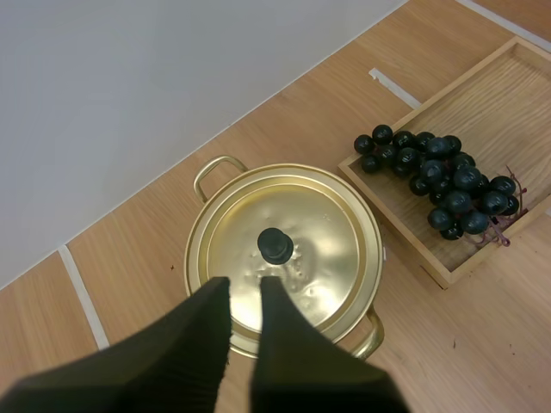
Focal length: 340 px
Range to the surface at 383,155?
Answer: Depth: 331 mm.
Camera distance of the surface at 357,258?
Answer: The surface at 357,258 sits about 273 mm away.
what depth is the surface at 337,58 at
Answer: The depth is 451 mm.
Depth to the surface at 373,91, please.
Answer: 418 mm or so.
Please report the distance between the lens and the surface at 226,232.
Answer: That's 307 mm.
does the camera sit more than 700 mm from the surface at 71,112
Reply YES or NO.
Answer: NO.
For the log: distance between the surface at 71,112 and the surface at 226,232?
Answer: ~179 mm
